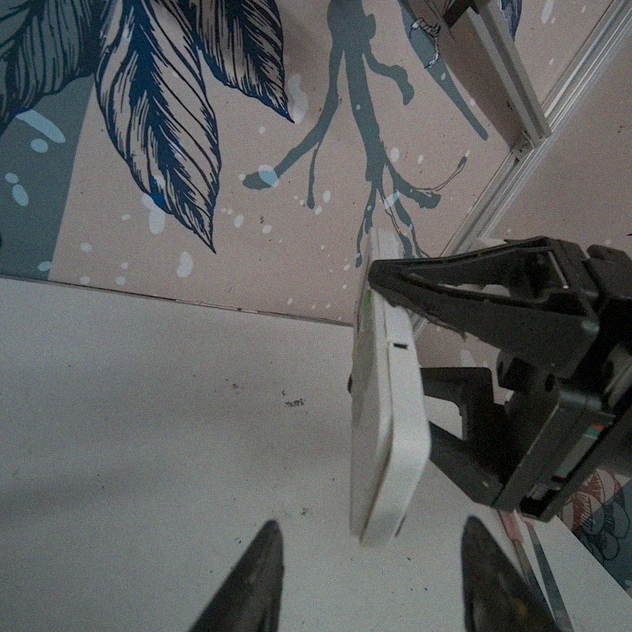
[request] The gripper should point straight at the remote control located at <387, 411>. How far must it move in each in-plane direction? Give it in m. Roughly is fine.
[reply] right 0.01 m, up 0.02 m
